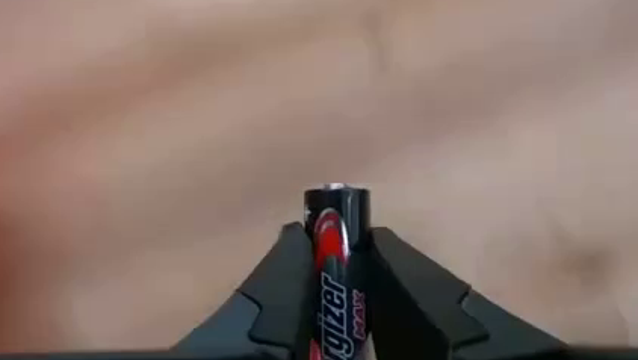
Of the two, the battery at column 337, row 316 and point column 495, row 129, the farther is point column 495, row 129.
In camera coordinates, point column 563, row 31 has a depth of 14.5 cm.
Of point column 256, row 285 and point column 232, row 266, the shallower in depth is point column 256, row 285.
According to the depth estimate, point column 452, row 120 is 14.6 cm from the camera.
